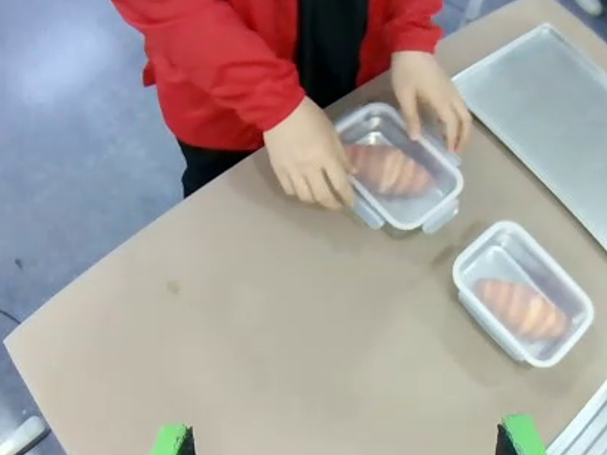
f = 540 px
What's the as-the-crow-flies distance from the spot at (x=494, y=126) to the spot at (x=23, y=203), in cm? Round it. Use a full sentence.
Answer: From the spot at (x=494, y=126) to the spot at (x=23, y=203) it is 162cm.
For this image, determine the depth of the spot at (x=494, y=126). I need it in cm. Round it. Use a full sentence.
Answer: From the look of it, the spot at (x=494, y=126) is 83cm from the camera.
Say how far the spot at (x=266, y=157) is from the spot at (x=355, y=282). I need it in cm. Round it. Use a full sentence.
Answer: The vector from the spot at (x=266, y=157) to the spot at (x=355, y=282) has a length of 23cm.
